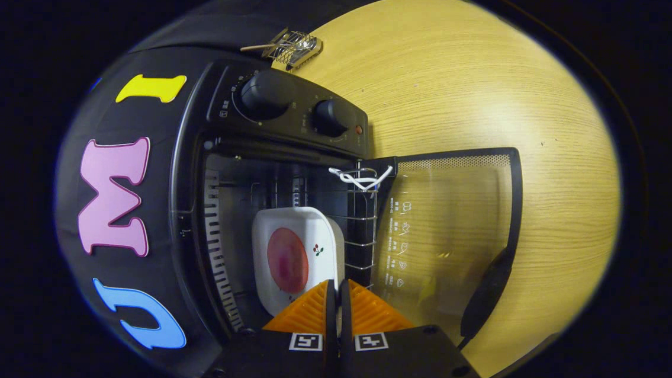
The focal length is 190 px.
1. Which lies at the greater depth: the spot at x=257, y=97 or the black toaster oven at x=288, y=117?
A: the spot at x=257, y=97 B: the black toaster oven at x=288, y=117
B: the black toaster oven at x=288, y=117
2. Camera-to-spot at x=288, y=224 range?
A: 11.8 centimeters B: 4.0 centimeters C: 6.9 centimeters D: 20.2 centimeters
D: 20.2 centimeters
3. Find the difference in distance from the camera, the spot at x=344, y=158 versus the spot at x=282, y=115.
A: 5.7 centimeters B: 2.7 centimeters C: 12.1 centimeters
A: 5.7 centimeters
4. which of the spot at x=377, y=122 and the spot at x=472, y=151 does the camera see from farther away
A: the spot at x=472, y=151 B: the spot at x=377, y=122
B: the spot at x=377, y=122
5. Check whether the distance from the camera to the spot at x=409, y=156 exceeds 37 centimeters.
A: Yes B: No
B: No
6. Q: distance between the black toaster oven at x=288, y=117 and the spot at x=257, y=97?
A: 3.3 centimeters B: 2.2 centimeters C: 4.8 centimeters D: 6.9 centimeters
A: 3.3 centimeters
7. Calculate the distance from the spot at x=409, y=156 to the spot at x=282, y=115.
A: 14.0 centimeters B: 26.8 centimeters
A: 14.0 centimeters
